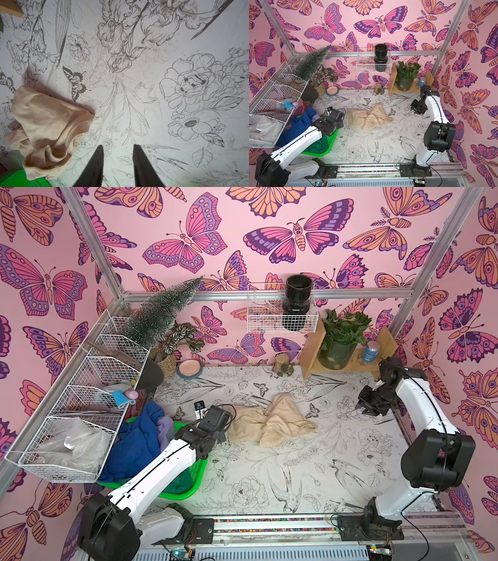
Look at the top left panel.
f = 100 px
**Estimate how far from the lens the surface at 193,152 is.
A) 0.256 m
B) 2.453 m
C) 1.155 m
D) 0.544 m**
A

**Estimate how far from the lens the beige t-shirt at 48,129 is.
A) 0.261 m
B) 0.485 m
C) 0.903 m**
A

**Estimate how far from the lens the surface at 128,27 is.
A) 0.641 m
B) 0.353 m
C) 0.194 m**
C

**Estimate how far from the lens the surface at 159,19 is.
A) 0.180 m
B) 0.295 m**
A

